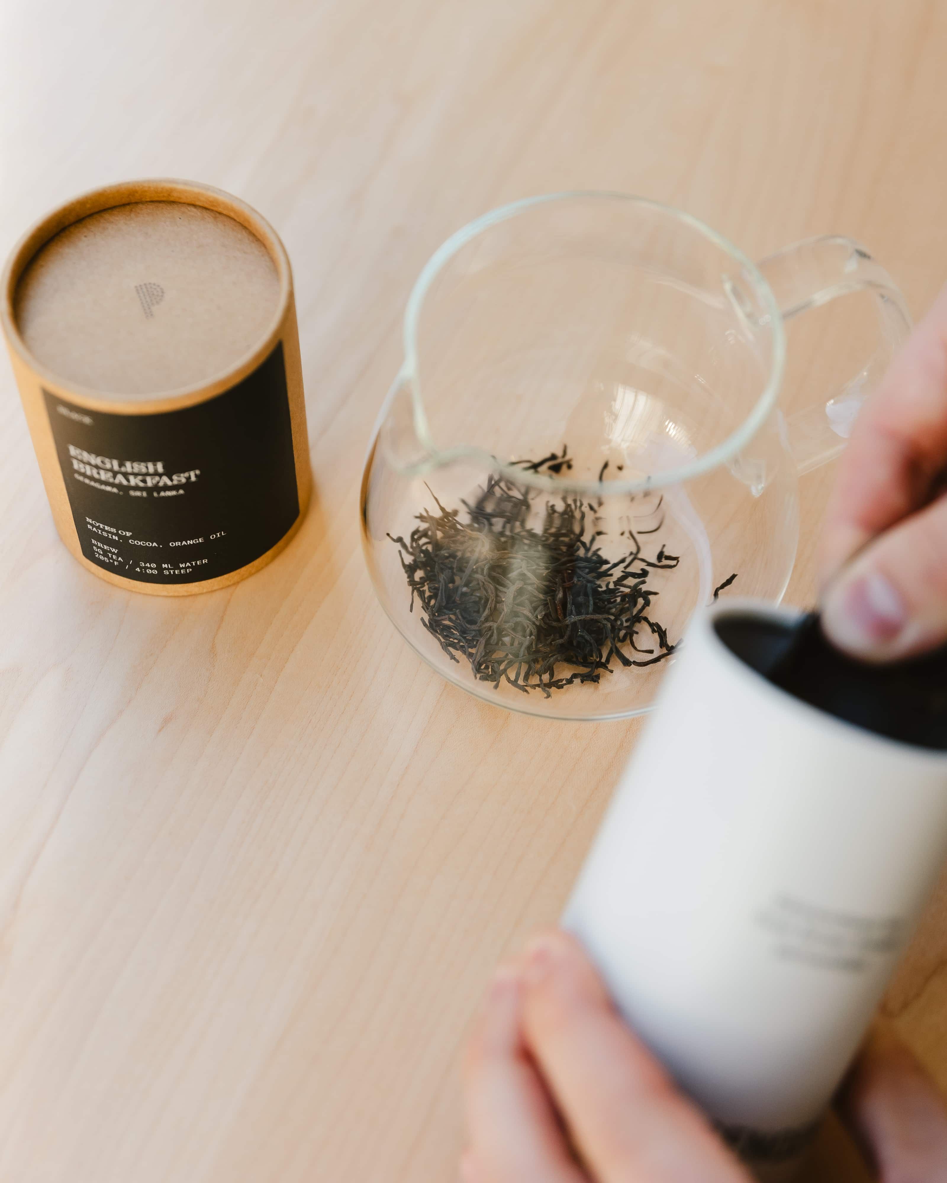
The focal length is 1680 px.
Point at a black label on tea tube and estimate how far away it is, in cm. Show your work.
Position in the image: (183, 481)
Endpoints: (71, 507), (291, 455)
Span in the image = √((291 − 71)² + (507 − 455)²) = 226 px
Real span ≈ 6.0 cm
Distance = focal length × real span ÷ span in the image = 1680 × 6.0 ÷ 226 = 44.6 cm
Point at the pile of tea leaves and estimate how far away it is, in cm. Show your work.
Position in the image: (533, 587)
Endpoints: (393, 537), (673, 646)
Span in the image = √((673 − 393)² + (646 − 537)²) = 300 px
Real span ≈ 8.2 cm
Distance = focal length × real span ÷ span in the image = 1680 × 8.2 ÷ 300 = 45.9 cm
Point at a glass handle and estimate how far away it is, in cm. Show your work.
Position in the image: (812, 290)
Endpoints: (831, 458), (836, 236)
Span in the image = √((836 − 831)² + (458 − 236)²) = 222 px
Real span ≈ 5.8 cm
Distance = focal length × real span ÷ span in the image = 1680 × 5.8 ÷ 222 = 43.9 cm
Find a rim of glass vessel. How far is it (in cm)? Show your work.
Position in the image: (570, 484)
Endpoints: (406, 346), (783, 367)
Span in the image = √((783 − 406)² + (367 − 346)²) = 378 px
Real span ≈ 9.1 cm
Distance = focal length × real span ÷ span in the image = 1680 × 9.1 ÷ 378 = 40.4 cm
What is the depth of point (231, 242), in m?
0.442
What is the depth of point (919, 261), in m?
0.562
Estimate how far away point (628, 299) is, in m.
0.490
